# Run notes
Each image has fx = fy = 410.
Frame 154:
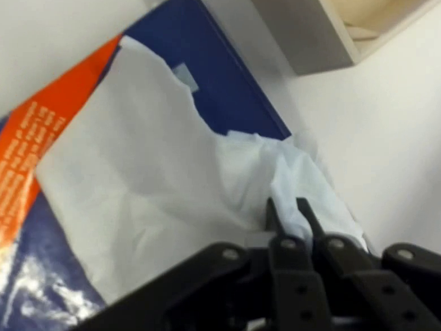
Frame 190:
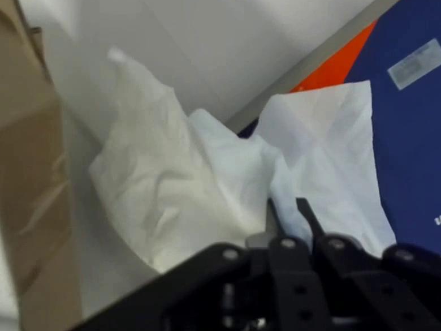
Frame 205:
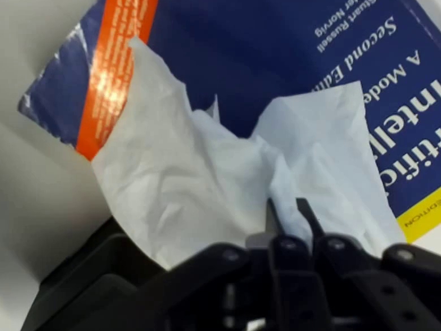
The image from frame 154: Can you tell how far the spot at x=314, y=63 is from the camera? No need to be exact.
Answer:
221 millimetres
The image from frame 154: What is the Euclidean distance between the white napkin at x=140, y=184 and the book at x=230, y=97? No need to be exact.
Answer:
59 millimetres
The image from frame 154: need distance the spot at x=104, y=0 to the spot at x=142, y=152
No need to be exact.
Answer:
92 millimetres
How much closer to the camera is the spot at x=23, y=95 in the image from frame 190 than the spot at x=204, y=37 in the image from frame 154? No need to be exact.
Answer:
70 millimetres
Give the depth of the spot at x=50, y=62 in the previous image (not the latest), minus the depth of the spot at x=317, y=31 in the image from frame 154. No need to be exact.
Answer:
75 millimetres
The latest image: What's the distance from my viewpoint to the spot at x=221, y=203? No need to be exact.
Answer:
168 millimetres
